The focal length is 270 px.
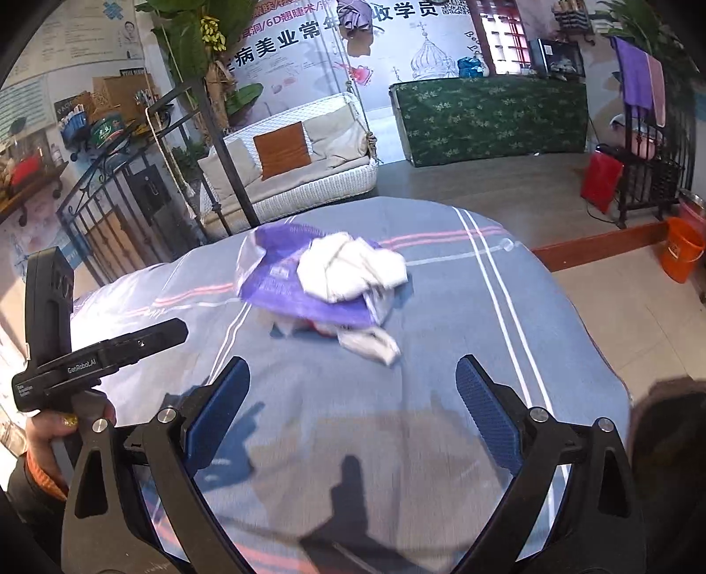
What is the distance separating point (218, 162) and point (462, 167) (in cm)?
180.3

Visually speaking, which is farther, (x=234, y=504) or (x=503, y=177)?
(x=503, y=177)

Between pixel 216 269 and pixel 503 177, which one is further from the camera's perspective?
pixel 503 177

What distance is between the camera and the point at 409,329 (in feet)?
0.80

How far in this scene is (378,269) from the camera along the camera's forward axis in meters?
0.26

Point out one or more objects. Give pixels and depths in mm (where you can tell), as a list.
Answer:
- orange bucket (681,256)
- wrapper (370,345): 238 mm
- white sofa (300,176): 1412 mm
- green counter (493,118): 1694 mm
- white paper (353,267): 262 mm
- purple bag (282,287): 270 mm

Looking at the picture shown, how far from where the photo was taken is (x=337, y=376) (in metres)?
0.22

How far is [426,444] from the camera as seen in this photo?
15.2 cm

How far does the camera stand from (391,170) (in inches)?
86.50

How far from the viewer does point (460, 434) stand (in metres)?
0.15

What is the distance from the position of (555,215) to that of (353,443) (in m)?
1.49

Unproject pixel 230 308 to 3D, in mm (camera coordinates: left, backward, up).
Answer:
(175, -355, -32)

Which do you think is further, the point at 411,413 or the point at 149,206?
the point at 149,206

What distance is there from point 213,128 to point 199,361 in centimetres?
79.9

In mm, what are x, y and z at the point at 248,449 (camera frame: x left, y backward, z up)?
(87, -180, -133)

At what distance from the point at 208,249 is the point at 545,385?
65.8 centimetres

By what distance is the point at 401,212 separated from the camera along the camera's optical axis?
411 mm

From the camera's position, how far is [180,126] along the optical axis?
0.68 metres
